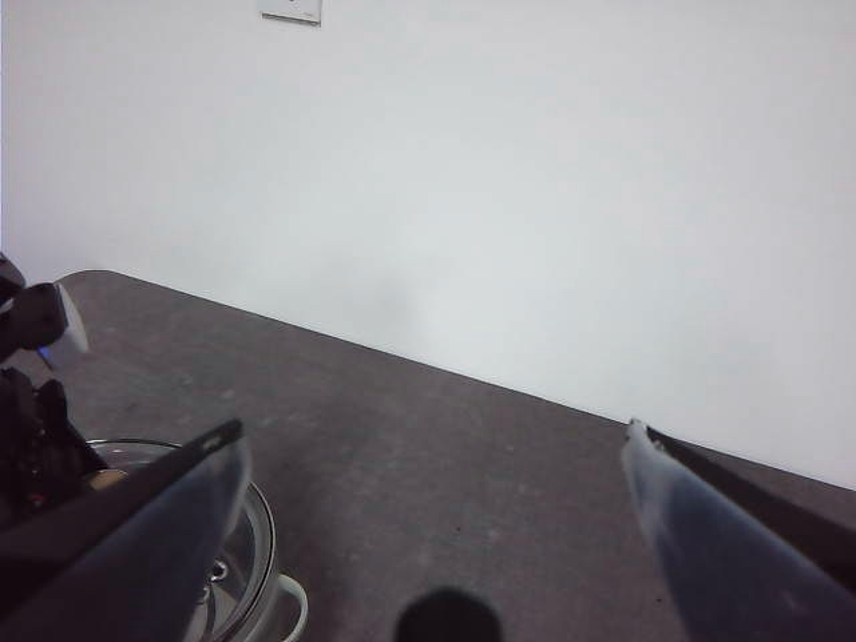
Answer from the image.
[request] How far ahead of the fingertips is the lid seen at (209, 621), measured along the gripper's pointing direction?
(A) 37.8 centimeters (B) 58.0 centimeters (C) 16.0 centimeters (D) 24.6 centimeters
[reply] D
[request] What lateral correction lines the TCP up with the lid seen at (209, 621)?
(A) left by 18.1 centimeters (B) right by 18.1 centimeters
[reply] A
